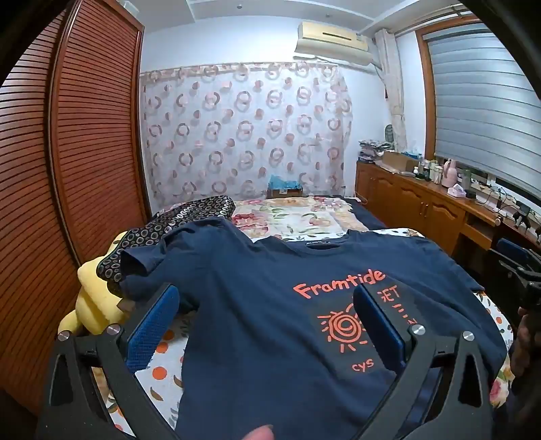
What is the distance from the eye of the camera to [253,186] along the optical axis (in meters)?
2.086

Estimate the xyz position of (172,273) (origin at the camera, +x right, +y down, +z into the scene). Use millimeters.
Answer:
(-121, 58, 248)

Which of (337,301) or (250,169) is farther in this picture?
(250,169)

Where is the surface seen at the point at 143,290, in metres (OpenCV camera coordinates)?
(-0.156, 0.079, 0.227)

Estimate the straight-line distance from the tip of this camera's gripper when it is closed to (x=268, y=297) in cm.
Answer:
16.5

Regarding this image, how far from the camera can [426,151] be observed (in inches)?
55.29

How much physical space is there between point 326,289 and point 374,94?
2409 millimetres

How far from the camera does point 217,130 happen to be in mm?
1820

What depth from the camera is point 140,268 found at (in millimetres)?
241

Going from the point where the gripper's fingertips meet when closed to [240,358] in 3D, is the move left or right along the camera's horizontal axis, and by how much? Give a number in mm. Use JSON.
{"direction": "left", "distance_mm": 29}

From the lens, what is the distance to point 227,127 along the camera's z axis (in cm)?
182.3

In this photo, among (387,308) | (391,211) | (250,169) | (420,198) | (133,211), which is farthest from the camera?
(250,169)

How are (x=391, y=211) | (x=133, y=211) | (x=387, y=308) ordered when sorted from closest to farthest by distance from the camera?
(x=387, y=308), (x=133, y=211), (x=391, y=211)

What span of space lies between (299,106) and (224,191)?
1.146 meters

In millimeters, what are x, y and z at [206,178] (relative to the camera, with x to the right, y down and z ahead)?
(-598, -493, 1998)

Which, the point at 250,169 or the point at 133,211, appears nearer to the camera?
the point at 133,211

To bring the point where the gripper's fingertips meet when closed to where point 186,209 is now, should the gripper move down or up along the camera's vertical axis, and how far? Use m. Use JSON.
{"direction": "up", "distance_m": 0.075}

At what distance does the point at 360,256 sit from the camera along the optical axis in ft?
1.227

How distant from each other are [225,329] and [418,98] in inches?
90.23

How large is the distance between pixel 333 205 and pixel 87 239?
4.672 feet

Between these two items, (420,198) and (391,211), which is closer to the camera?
(420,198)

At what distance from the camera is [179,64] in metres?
1.489

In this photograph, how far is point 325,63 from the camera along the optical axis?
160.1cm

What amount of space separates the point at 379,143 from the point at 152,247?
7.010 feet

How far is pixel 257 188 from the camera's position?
2.096 meters

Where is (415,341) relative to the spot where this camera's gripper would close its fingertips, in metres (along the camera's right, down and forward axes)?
(0.056, 0.007, -0.075)

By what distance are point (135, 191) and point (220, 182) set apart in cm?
105.9
